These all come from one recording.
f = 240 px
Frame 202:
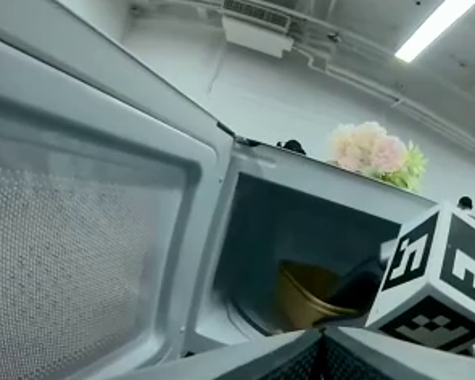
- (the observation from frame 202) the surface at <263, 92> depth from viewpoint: 3.62 m.
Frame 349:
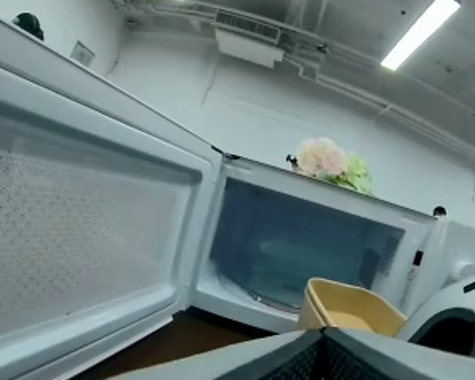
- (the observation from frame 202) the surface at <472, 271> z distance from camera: 0.09 m.
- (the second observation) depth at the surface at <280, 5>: 2.95 m.
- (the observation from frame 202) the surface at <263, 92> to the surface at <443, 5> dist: 2.64 m.
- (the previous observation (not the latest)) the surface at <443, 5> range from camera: 1.25 m.
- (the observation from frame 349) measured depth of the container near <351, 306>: 0.28 m.
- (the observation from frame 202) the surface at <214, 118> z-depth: 0.19 m.
